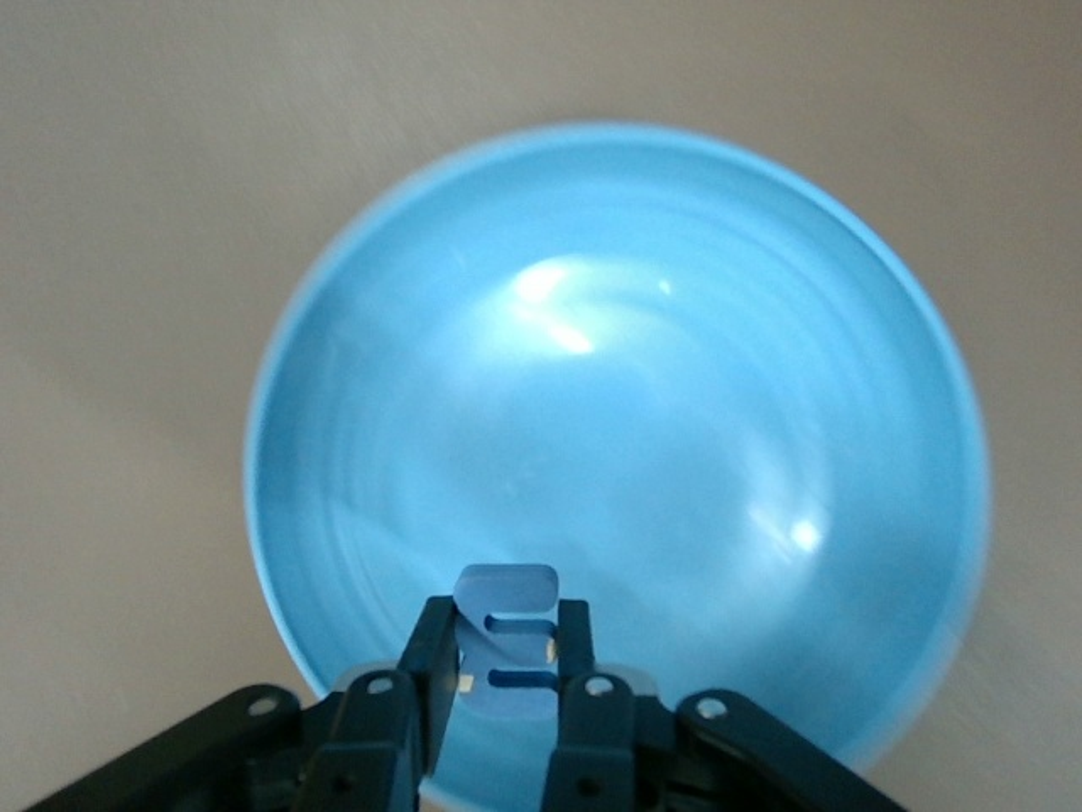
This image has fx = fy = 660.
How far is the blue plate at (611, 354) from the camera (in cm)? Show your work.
Physical span ≈ 19.6 cm
Opposite edges: (258, 379), (985, 477)
Apparent span = √((985 − 258)² + (477 − 379)²) = 734 px
Depth = focal length × physical span ÷ apparent span = 660 × 19.6 ÷ 734 = 17.6 cm
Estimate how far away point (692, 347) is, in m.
0.186
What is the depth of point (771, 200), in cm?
16.9
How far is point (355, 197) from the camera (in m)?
0.199
